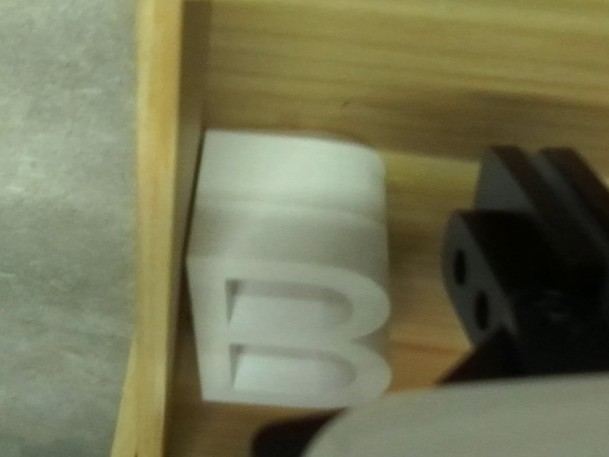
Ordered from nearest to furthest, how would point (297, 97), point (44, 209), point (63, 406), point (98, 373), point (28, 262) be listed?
point (297, 97), point (44, 209), point (28, 262), point (98, 373), point (63, 406)

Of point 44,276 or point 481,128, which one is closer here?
point 481,128

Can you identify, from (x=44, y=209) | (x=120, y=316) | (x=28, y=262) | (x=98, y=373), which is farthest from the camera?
(x=98, y=373)

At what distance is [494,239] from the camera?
5.73 inches

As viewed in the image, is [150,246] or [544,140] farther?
[544,140]

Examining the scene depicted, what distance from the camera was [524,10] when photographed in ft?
0.351

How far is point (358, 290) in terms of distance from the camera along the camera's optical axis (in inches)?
7.87

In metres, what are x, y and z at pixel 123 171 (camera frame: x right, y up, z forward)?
(-0.052, 0.016, 0.246)

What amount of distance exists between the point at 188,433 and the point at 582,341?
0.148 m

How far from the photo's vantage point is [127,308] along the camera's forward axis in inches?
12.21

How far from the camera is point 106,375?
354 millimetres

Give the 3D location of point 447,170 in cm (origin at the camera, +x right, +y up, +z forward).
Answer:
(3.5, 1.5, 22.3)

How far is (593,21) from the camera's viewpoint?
10.8cm

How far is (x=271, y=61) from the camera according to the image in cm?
19.6

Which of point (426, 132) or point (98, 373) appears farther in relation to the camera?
point (98, 373)

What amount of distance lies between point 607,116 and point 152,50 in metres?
0.129

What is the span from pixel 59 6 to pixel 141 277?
81mm

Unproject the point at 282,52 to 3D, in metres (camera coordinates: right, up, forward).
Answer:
(-0.005, 0.039, 0.193)

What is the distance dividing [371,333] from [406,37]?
2.81 inches

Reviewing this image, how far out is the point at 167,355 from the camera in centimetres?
17.5

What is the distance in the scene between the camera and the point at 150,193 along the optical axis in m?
0.135

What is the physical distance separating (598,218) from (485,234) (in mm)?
17

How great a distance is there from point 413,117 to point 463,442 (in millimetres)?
137
